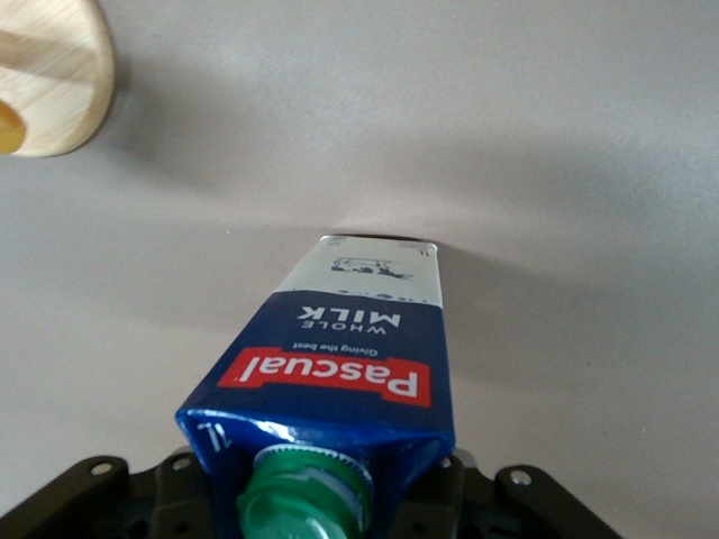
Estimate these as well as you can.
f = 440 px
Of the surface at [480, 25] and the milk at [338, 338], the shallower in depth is the milk at [338, 338].
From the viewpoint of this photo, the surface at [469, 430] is 32.9 centimetres away.
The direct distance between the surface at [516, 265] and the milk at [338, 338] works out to 18.7 centimetres.
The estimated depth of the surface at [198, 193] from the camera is 30.1 centimetres.
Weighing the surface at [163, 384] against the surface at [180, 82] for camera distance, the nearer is the surface at [180, 82].
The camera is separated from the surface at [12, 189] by 31.7 centimetres.
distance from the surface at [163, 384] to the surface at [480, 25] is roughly 34.4 centimetres
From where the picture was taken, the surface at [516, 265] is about 28.9 centimetres away.
